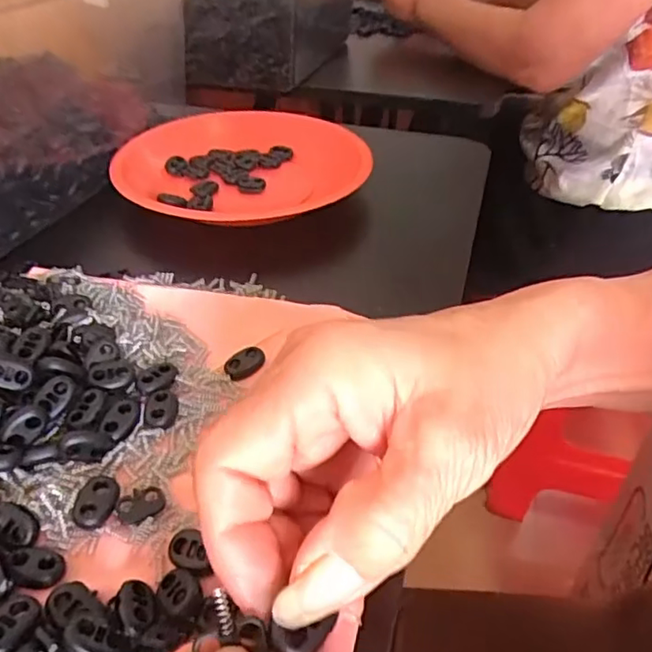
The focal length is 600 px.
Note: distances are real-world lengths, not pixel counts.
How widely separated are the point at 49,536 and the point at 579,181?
2.392 feet

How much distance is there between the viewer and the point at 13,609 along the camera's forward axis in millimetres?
197

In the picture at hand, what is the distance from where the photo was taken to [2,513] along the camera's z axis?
23.0 cm

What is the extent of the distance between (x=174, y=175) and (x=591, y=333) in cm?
37.4

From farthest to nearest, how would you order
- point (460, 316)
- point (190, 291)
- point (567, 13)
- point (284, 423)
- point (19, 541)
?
point (567, 13), point (190, 291), point (19, 541), point (460, 316), point (284, 423)

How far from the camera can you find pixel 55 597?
8.14 inches

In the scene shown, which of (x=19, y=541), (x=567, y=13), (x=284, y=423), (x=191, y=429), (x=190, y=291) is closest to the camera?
(x=284, y=423)

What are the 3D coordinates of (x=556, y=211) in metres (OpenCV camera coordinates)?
(0.305, -0.152, 0.788)

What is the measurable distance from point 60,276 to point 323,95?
0.417 metres

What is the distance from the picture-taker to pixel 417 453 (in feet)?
0.503

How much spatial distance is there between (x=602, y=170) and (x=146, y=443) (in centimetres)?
67.7

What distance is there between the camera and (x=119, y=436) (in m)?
0.265

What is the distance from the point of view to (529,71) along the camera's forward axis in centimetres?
66.0

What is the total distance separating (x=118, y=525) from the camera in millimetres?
234

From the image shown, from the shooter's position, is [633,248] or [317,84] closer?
[317,84]

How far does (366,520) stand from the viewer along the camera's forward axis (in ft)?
0.478

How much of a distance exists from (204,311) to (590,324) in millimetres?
211

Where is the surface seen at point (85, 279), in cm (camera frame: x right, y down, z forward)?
(-14.4, -2.8, 35.7)

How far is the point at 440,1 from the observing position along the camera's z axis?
78.9cm

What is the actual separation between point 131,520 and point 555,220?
2.281ft

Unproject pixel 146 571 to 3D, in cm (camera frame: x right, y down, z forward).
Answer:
(-6.7, 9.1, 22.1)

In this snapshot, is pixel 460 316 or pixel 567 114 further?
pixel 567 114

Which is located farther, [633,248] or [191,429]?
[633,248]
